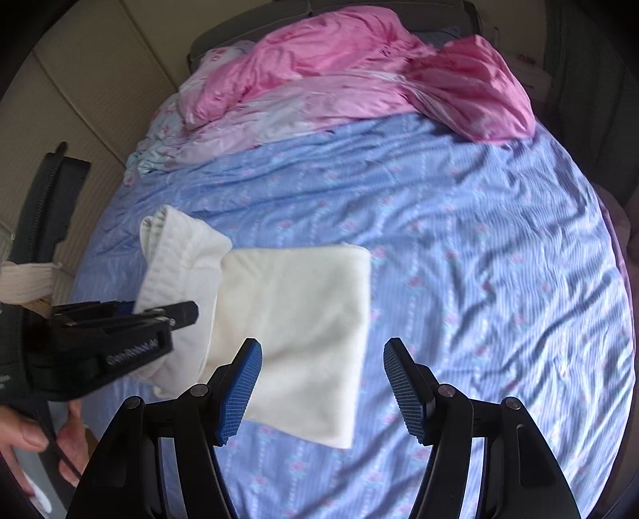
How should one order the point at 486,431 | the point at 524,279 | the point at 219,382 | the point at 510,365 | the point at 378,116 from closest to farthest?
the point at 486,431, the point at 219,382, the point at 510,365, the point at 524,279, the point at 378,116

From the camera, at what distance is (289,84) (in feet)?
1.533

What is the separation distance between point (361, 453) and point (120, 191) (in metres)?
1.250

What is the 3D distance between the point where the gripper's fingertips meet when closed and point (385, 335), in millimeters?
182

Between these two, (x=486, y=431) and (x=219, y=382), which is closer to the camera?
(x=486, y=431)

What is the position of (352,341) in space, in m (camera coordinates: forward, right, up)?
(0.273, 0.034, -0.077)

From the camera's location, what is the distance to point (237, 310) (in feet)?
1.080

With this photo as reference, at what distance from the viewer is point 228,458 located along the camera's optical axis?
268 mm

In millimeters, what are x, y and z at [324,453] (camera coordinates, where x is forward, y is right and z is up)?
(249, 2, -224)

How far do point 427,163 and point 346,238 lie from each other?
0.633ft

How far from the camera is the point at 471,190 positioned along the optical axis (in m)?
0.321

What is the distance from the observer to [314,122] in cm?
43.5

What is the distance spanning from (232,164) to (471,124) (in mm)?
498

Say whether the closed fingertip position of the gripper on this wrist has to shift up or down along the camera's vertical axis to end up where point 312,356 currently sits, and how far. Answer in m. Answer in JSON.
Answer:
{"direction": "down", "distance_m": 0.059}

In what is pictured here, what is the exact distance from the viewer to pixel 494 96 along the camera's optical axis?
0.267 metres

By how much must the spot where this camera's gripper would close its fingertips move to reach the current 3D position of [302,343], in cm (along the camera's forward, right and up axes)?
(15.7, -2.5, -4.6)

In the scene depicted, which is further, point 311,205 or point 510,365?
point 311,205

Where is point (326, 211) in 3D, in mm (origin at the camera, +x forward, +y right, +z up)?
(375, 6, 98)

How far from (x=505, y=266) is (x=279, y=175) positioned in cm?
39.0

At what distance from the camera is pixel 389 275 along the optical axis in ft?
1.040

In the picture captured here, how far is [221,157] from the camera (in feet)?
1.620

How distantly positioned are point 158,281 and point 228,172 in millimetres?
388

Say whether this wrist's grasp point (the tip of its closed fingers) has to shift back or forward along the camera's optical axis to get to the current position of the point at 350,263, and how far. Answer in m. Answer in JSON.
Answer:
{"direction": "forward", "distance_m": 0.169}

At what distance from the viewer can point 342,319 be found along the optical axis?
0.936ft

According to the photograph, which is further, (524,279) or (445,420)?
(524,279)

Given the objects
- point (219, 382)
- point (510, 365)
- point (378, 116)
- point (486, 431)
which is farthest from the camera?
point (378, 116)

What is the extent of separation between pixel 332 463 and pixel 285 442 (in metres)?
0.067
